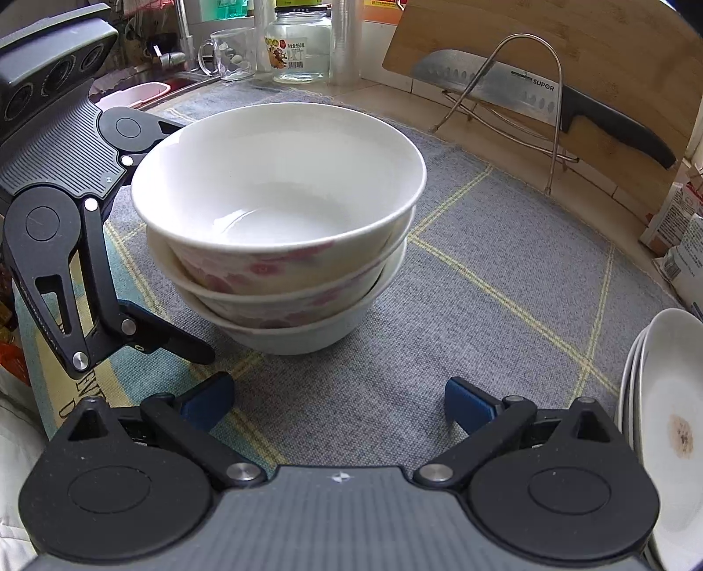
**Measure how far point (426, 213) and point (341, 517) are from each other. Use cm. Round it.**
Approx. 22 centimetres

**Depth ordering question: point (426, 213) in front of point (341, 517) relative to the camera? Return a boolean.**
False

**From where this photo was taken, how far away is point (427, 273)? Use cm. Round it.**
Approx. 19 centimetres

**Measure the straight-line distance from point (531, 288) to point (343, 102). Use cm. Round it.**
Approx. 33 centimetres

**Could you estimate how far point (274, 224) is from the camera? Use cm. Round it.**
Approx. 15 centimetres

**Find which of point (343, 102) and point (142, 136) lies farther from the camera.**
Point (343, 102)

